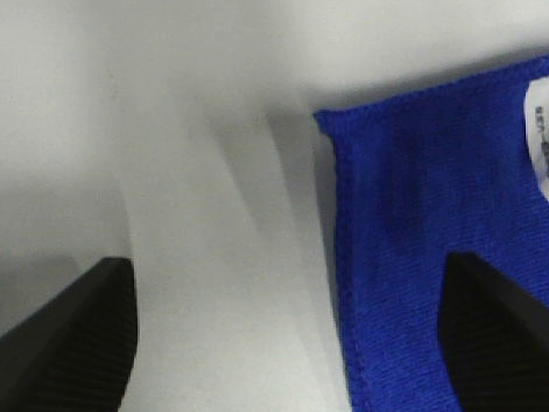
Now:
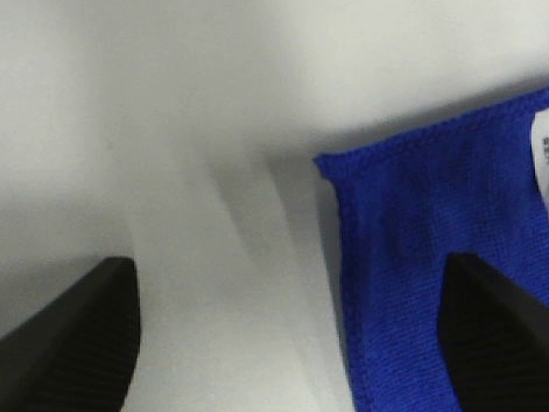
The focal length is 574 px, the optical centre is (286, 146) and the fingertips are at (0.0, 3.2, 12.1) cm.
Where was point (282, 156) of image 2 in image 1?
[282, 112]
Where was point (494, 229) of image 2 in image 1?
[485, 194]
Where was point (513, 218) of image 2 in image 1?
[503, 184]
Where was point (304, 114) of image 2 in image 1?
[304, 73]
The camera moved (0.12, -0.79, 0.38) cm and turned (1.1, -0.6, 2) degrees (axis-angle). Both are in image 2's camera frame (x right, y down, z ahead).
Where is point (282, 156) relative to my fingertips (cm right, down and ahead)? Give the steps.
Match in image 1: (282, 112)
Lens distortion: small
Without the rotation = (282, 112) rotated by (-1.1, 0.6, -2) degrees = (287, 123)
Disparity in y = 123 − 156 = -33 px
Pixels from centre = 123 − 146 = -23 px
Depth = (focal length × move down − pixels from centre × move ahead) ÷ disparity = (574 × (-0.79) − (-23) × 0.38) ÷ (-33) = (-453.46 − (-8.74)) ÷ (-33) = -444.72 ÷ (-33) = 13.5 cm
Right of the camera = (x − centre x) × depth ÷ focal length = (282 − 286) × 13.5 ÷ 574 = -0.1 cm
Down from the camera = (y − centre y) × depth ÷ focal length = (156 − 146) × 13.5 ÷ 574 = 0.2 cm
From the fingertips = (right, down, depth) − fingertips = (-0.1, 0.2, 13.5) − (0.0, 3.2, 12.1) = (-0.1, -3.0, 1.4) cm
If I closed now, would that point be between the fingertips? no
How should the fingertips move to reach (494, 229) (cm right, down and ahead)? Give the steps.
Match in image 1: (485, 194)
Lens distortion: small
Without the rotation = (485, 194) rotated by (-1.1, 0.6, -2) degrees = (494, 198)
Disparity in y = 198 − 229 = -31 px
Pixels from centre = 198 − 146 = 52 px
Depth = (focal length × move down − pixels from centre × move ahead) ÷ disparity = (574 × (-0.79) − 52 × 0.38) ÷ (-31) = (-453.46 − 19.76) ÷ (-31) = -473.22 ÷ (-31) = 15.3 cm
Right of the camera = (x − centre x) × depth ÷ focal length = (494 − 286) × 15.3 ÷ 574 = 5.5 cm
Down from the camera = (y − centre y) × depth ÷ focal length = (229 − 146) × 15.3 ÷ 574 = 2.2 cm
From the fingertips = (right, down, depth) − fingertips = (5.5, 2.2, 15.3) − (0.0, 3.2, 12.1) = (5.5, -1.0, 3.2) cm
If I closed now, would that point be between the fingertips? no
